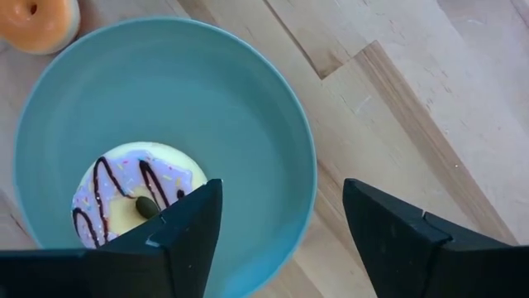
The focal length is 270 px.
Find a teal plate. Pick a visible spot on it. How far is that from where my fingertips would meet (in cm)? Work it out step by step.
Where the fingertips would meet: pixel (289, 195), depth ≈ 10.9 cm
Teal plate: pixel (160, 81), depth ≈ 17.6 cm
Ahead = object depth - fingertip depth = 17.6 - 10.9 = 6.7 cm
Right of the fingertips ≈ -7.7 cm
Down from the fingertips ≈ -6.3 cm
Distance = √(ahead² + right² + down²) = √(6.7² + (-7.7)² + (-6.3)²) = 12.0 cm
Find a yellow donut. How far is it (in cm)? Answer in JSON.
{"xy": [39, 21], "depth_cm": 15.8}
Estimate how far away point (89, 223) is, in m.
0.156
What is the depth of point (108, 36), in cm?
15.9
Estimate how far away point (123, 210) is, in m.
0.160
